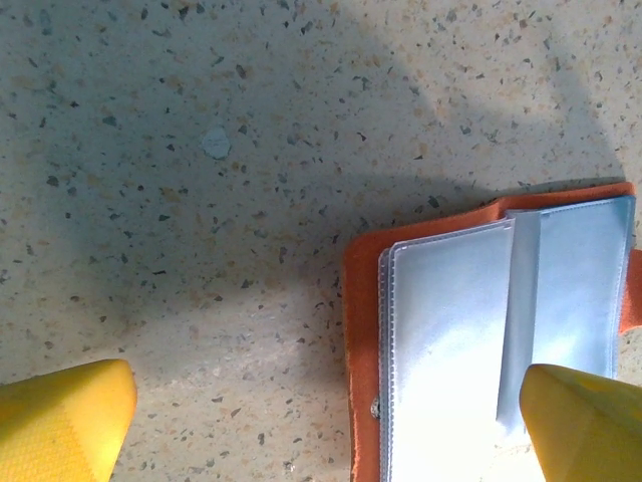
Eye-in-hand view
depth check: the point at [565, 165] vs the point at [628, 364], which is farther point at [628, 364]
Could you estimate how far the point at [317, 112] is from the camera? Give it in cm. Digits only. 11.3
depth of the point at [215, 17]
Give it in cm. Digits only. 9.8
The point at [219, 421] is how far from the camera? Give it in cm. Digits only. 12.1
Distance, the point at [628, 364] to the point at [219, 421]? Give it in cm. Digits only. 19.7
